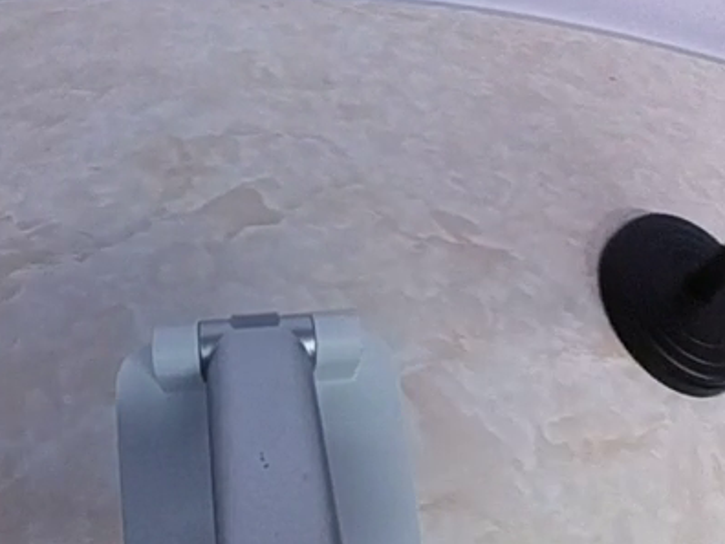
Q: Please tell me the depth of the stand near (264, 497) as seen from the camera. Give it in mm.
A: 96 millimetres
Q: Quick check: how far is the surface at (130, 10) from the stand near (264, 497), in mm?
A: 378 millimetres
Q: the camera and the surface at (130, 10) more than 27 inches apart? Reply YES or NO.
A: NO
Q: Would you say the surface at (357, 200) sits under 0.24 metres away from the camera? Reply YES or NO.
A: NO
